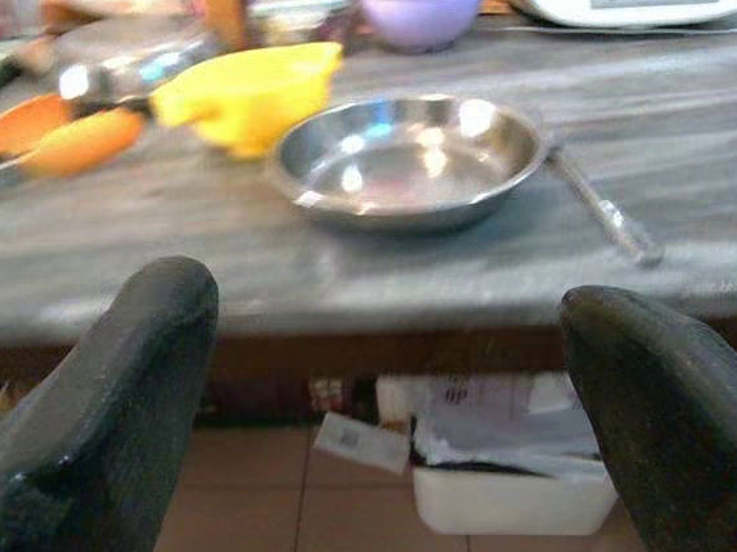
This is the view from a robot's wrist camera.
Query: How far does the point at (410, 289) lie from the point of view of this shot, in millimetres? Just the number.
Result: 261
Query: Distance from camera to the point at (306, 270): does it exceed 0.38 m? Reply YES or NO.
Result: NO
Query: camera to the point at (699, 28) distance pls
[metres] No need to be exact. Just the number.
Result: 0.56
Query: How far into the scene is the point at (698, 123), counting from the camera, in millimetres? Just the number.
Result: 379
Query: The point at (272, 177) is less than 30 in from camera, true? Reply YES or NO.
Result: YES
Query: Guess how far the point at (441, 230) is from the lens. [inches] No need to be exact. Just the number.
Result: 11
